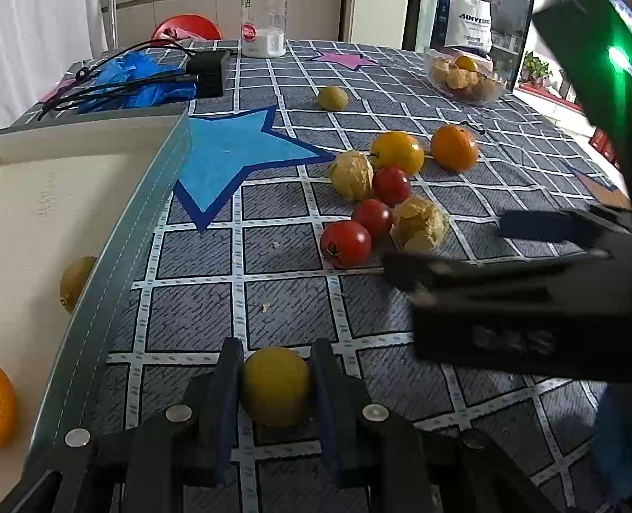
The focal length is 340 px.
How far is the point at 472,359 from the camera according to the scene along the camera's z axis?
0.292ft

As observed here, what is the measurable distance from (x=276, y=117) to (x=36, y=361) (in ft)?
0.834

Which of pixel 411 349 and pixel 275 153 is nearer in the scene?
pixel 411 349

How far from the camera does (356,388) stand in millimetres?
89

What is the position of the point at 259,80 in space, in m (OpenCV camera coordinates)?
(-0.061, -0.206, 0.349)

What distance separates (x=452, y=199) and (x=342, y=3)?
5.157 feet

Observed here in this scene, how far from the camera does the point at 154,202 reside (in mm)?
158

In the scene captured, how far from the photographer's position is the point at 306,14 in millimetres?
1269

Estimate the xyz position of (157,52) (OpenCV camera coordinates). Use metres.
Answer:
(-0.260, -0.357, 0.454)

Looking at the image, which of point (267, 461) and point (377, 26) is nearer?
point (267, 461)

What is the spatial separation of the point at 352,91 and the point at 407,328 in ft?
0.977

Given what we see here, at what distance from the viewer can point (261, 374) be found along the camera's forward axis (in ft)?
0.320

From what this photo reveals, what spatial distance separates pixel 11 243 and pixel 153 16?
4.996 feet

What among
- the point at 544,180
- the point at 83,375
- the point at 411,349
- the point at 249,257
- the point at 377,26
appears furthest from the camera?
the point at 377,26

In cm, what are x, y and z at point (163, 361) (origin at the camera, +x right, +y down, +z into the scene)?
(-5.9, 4.1, 11.7)

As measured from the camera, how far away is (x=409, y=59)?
1.709 feet

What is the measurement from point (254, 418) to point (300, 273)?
2.90 inches

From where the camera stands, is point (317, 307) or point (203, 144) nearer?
point (317, 307)

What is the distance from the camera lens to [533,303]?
7.9 cm

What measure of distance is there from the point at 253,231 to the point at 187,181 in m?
0.064

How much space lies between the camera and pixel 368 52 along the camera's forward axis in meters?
0.523

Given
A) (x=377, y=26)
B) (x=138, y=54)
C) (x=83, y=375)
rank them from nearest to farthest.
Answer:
(x=83, y=375) → (x=138, y=54) → (x=377, y=26)

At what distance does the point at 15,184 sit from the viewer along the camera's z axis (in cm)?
18.0
